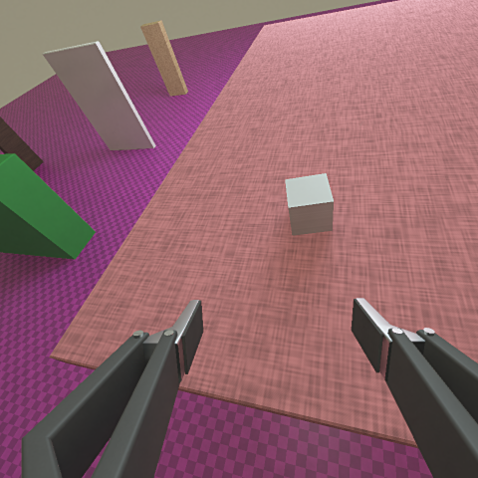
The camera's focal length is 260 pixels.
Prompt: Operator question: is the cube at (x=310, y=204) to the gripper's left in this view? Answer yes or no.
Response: No.

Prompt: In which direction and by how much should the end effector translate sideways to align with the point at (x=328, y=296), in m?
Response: 0.062 m to the right.

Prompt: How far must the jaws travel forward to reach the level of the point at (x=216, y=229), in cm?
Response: 21.4 cm.

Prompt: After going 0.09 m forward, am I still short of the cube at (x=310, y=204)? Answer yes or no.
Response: Yes.

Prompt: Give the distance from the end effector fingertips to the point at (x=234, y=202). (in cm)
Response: 26.2 cm.

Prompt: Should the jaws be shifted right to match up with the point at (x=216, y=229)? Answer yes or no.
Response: No.

